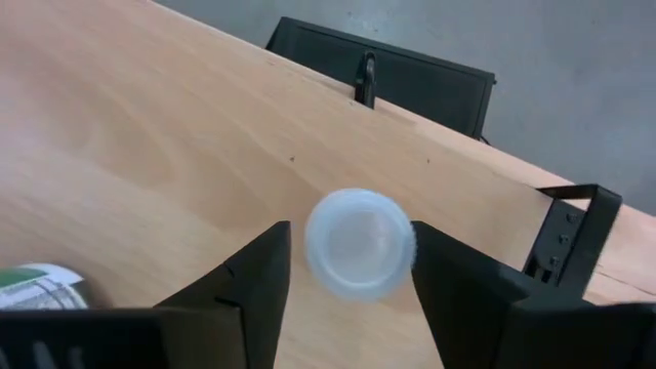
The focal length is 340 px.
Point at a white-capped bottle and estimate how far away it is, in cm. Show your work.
Pixel: (359, 243)
Endpoints: (304, 244), (415, 244)
Size in the image = 415 - 304 = 111 px
Physical size ≈ 3.2 cm
Distance from the camera = focal length × physical size / size in the image = 340 × 3.2 / 111 = 9.8 cm
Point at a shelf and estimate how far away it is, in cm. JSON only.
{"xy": [154, 133], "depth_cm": 15.1}
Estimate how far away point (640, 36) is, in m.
1.175
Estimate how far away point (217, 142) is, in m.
0.152
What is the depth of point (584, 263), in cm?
12.4
